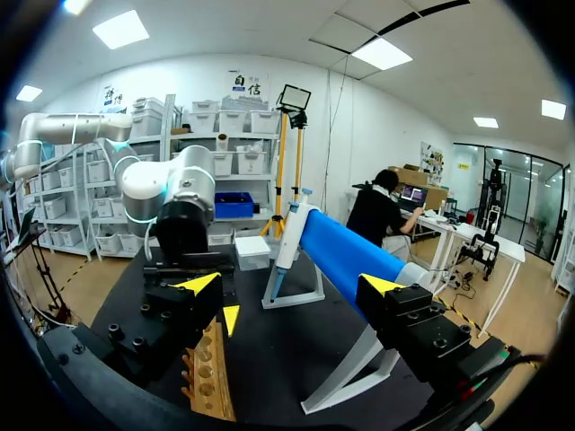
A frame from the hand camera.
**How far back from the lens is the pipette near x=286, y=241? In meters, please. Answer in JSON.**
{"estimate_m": 0.32}

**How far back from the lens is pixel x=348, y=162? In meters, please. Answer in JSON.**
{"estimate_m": 2.76}

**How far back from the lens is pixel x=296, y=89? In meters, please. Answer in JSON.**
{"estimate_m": 1.48}

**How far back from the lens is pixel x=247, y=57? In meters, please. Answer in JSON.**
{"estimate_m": 1.89}

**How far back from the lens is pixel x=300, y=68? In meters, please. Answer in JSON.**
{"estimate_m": 2.15}

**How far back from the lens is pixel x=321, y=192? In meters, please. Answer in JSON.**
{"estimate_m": 2.72}

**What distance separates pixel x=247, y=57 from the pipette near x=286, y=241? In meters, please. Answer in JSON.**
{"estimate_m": 2.67}

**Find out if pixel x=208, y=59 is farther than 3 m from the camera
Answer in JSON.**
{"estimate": false}

